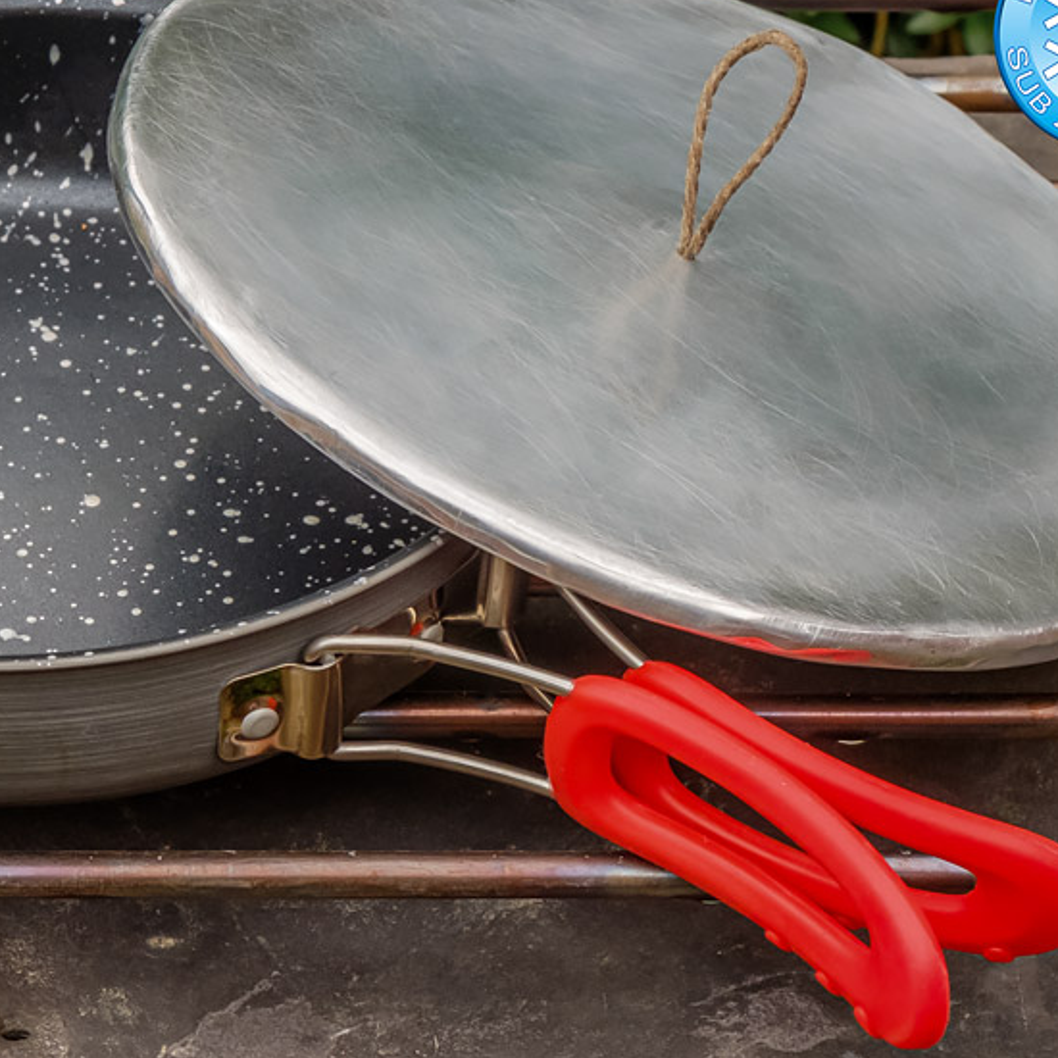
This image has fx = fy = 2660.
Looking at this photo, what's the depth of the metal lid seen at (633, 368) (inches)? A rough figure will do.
17 in
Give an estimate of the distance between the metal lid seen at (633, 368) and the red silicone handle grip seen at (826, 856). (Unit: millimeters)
88 mm
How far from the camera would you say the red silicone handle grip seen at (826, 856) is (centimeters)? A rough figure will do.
39 cm
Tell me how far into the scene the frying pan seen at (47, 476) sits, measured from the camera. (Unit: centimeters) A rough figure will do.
54 cm
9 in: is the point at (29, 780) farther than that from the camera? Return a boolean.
true
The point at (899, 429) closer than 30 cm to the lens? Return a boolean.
false
